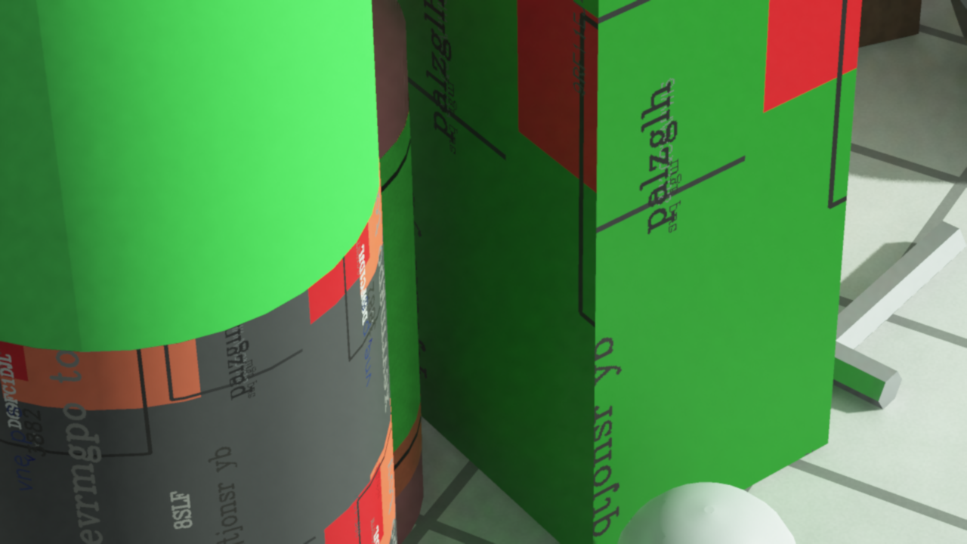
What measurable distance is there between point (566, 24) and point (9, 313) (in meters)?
0.14

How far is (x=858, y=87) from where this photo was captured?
80.5cm

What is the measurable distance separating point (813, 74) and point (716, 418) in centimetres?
8.5

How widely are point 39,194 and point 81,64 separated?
26 mm

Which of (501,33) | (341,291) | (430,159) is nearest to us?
(341,291)

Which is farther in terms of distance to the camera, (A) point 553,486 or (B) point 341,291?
(A) point 553,486

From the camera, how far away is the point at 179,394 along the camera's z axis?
501mm

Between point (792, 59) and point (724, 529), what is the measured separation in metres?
0.10

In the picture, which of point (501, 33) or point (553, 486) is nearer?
point (501, 33)

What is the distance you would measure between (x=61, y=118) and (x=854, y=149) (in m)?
0.36

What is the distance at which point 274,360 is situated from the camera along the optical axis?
50.7cm

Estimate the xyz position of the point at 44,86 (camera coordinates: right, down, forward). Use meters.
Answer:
(-0.065, -0.028, 0.460)

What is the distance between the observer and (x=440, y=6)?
0.62 metres

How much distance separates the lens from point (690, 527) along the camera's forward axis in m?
0.63

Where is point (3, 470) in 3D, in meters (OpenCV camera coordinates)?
(-0.080, 0.033, 0.516)

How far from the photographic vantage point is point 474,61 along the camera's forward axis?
62.2 centimetres

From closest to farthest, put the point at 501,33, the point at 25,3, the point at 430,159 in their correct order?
the point at 25,3
the point at 501,33
the point at 430,159

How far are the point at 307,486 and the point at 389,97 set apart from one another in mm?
104

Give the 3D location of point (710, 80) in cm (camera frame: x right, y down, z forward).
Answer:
(4.4, -3.7, 60.6)

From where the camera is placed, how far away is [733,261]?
2.106ft

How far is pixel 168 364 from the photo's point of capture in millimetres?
497

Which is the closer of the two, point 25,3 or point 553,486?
point 25,3

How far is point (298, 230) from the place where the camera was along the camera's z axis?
495mm
